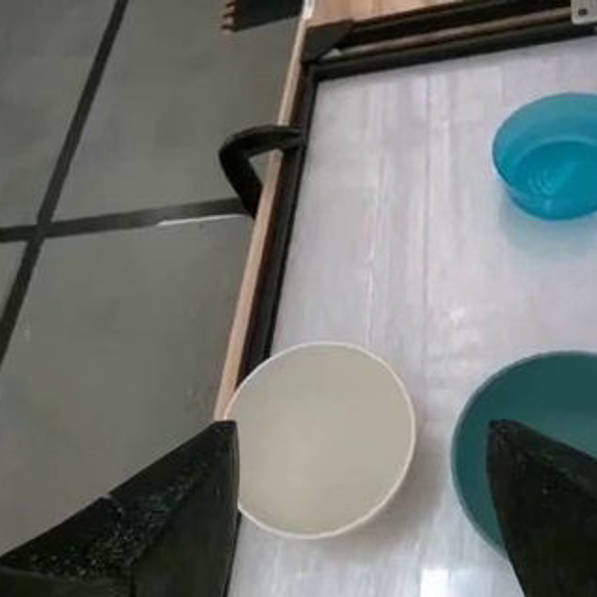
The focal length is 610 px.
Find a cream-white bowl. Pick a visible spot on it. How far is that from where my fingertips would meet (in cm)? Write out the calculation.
Where the fingertips would meet: pixel (363, 450), depth ≈ 11.0 cm
Cream-white bowl: pixel (320, 410), depth ≈ 50.4 cm
Ahead = object depth - fingertip depth = 50.4 - 11.0 = 39.4 cm
Right of the fingertips ≈ 0.1 cm
Down from the fingertips ≈ 3.6 cm
Distance = sqrt(ahead^2 + right^2 + down^2) = sqrt(39.4^2 + 0.1^2 + 3.6^2) = 39.6 cm
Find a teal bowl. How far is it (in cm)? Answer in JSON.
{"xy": [577, 393], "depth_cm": 43.3}
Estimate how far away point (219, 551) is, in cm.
9.1
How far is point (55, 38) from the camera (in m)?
2.914
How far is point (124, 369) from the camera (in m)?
1.825
